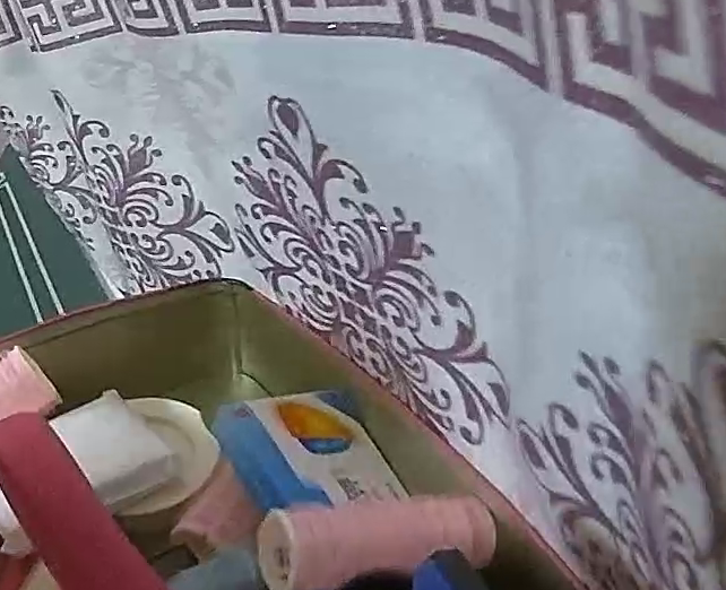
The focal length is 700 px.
What distance is the tin located at (245, 312) from the camera at? Report lengths in cm. No need to be exact.

Approx. 32 cm

Say the depth of the spot at (596, 194). Report lengths in cm. No need to be exact.

Approx. 11 cm

Please report the distance between the lens and the spot at (309, 572). Report lengths in cm. No need to be exact.

Approx. 18 cm

Pick the nearer of the spot at (9, 194) and the spot at (573, 560).

The spot at (573, 560)

distance from camera to the spot at (270, 476)? Report lengths in cm. No need to be exact.

Approx. 22 cm

Judge whether the spot at (498, 167) lies more than 7 cm away from the camera. Yes or no?

Yes

does the spot at (581, 361) sit further than 20 cm away from the lens
Yes or no?

No

Estimate how far the tin located at (245, 312) lies from the spot at (596, 194) in the physical scene. Report lengths in cm. No need to be exact.

Approx. 23 cm

